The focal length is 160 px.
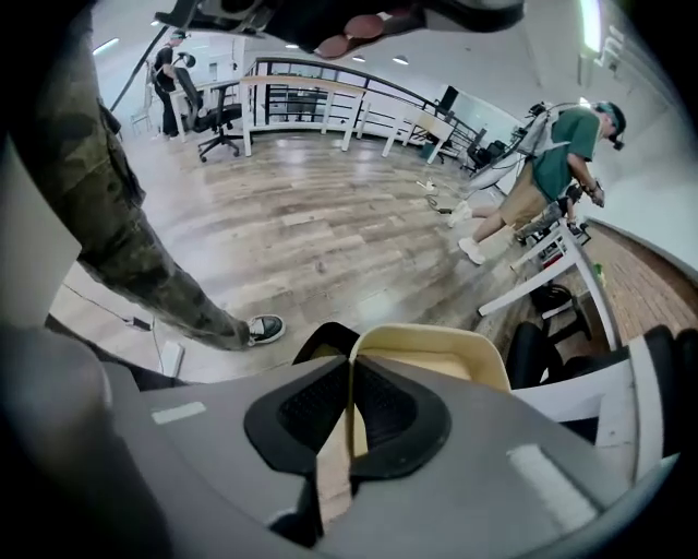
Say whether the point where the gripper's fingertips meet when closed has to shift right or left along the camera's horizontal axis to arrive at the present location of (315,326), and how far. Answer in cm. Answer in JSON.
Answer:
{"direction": "left", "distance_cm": 14.8}

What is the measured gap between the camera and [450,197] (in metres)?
1.93

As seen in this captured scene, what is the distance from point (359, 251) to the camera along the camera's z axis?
989 mm

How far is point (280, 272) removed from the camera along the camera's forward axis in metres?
0.79

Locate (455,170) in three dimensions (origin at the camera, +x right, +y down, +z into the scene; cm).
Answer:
(231.7, -229.9, 293.0)

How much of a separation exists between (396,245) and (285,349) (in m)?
0.92

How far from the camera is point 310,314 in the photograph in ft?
2.38

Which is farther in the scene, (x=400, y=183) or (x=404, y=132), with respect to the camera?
(x=404, y=132)

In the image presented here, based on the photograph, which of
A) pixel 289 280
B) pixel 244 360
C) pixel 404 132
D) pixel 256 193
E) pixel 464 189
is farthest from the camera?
pixel 404 132

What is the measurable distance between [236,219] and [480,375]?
1.23 m

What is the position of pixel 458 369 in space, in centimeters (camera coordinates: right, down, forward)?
(11.4, 10.0, 14.2)

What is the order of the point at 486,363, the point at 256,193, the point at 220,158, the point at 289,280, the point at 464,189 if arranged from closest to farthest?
the point at 486,363, the point at 289,280, the point at 256,193, the point at 220,158, the point at 464,189

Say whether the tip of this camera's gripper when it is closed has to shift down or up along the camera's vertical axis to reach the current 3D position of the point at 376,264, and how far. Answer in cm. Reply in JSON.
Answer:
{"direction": "up", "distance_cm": 11.3}

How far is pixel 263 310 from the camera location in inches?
26.80

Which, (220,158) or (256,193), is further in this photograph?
(220,158)

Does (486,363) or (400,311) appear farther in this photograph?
(400,311)

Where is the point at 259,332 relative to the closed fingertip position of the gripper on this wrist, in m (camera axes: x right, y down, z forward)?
(-0.358, 0.177, 0.482)

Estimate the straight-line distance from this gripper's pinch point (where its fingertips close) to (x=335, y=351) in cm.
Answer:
59.7

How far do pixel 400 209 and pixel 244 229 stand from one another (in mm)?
1225

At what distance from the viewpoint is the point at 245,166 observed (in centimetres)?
119.8

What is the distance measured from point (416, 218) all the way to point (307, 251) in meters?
1.01

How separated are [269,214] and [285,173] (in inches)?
22.51

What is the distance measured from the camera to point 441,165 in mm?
2763

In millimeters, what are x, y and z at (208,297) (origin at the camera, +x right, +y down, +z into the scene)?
(-666, 107, 632)

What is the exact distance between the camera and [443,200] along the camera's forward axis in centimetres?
177.8

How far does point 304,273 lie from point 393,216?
34.08 inches

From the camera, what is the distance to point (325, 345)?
63.6cm
